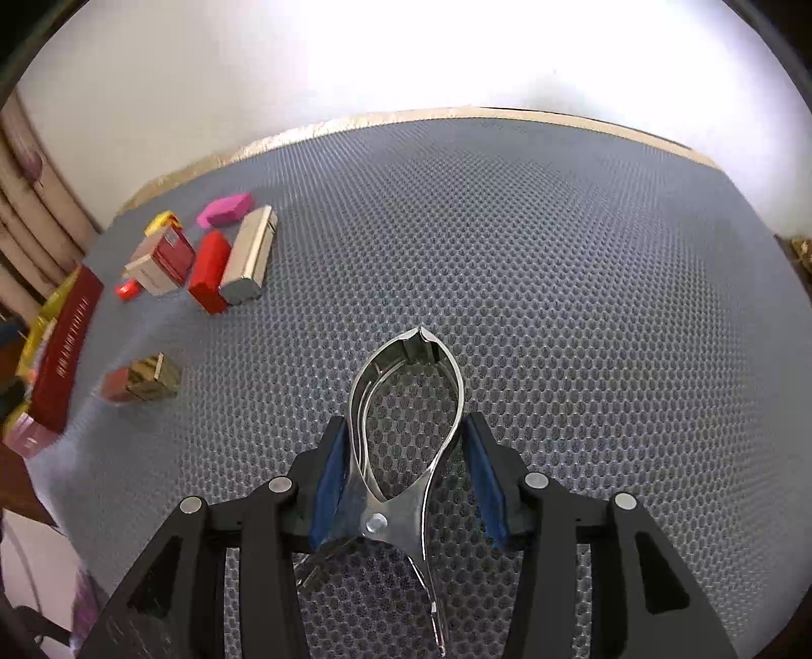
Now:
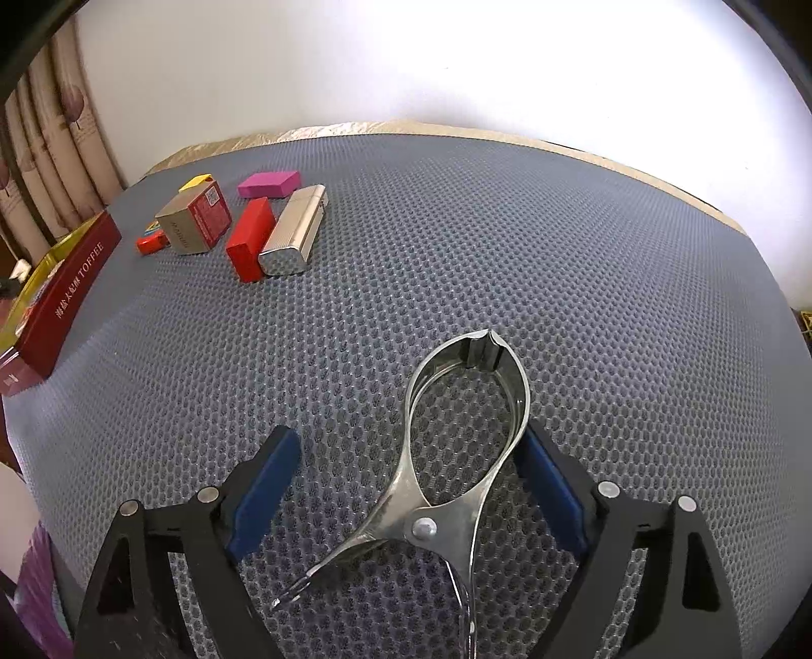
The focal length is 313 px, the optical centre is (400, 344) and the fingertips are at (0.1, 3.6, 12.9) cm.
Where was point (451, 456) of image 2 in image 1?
[400, 451]
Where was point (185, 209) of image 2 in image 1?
[149, 257]
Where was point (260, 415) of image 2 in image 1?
[239, 434]
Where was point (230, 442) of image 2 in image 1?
[219, 462]
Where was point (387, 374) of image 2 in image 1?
[339, 381]
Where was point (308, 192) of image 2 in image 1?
[257, 215]
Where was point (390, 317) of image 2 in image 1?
[337, 326]
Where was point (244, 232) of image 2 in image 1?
[201, 270]
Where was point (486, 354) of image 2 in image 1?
[425, 349]
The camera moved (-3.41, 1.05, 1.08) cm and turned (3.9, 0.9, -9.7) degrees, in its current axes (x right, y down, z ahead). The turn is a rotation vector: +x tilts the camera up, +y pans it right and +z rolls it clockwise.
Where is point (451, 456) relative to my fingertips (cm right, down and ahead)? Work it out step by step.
In image 1: (400, 451)
Lens distortion: small
Corrected for the turn = (400, 451) rotated by (-3.9, -0.9, 9.7) degrees = (375, 473)
Shift in x = 375 - 451 = -76 px
Pixels from centre = 375 - 400 = -25 px
Depth = (focal length * move right - pixels from centre * move ahead) / shift = (313 * (-3.41) - (-25) * 1.08) / (-76) = (-1067.33 - (-27)) / (-76) = -1040.33 / (-76) = 13.7 cm
Right of the camera ≈ 2.3 cm
Down from the camera ≈ 5.2 cm
Offset = (right, down, depth) - fingertips = (2.3, 5.2, 13.7) - (0.1, 3.6, 12.9) = (2.2, 1.6, 0.8) cm
Between the fingers? maybe
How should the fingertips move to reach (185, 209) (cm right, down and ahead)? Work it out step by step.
In image 1: (149, 257)
Lens distortion: too large to triangulate
Estimated depth ≈ 19.2 cm
Right of the camera ≈ -17.5 cm
Down from the camera ≈ -11.0 cm
Offset = (right, down, depth) - fingertips = (-17.5, -11.0, 19.2) - (0.1, 3.6, 12.9) = (-17.6, -14.6, 6.3) cm
Between the fingers? no
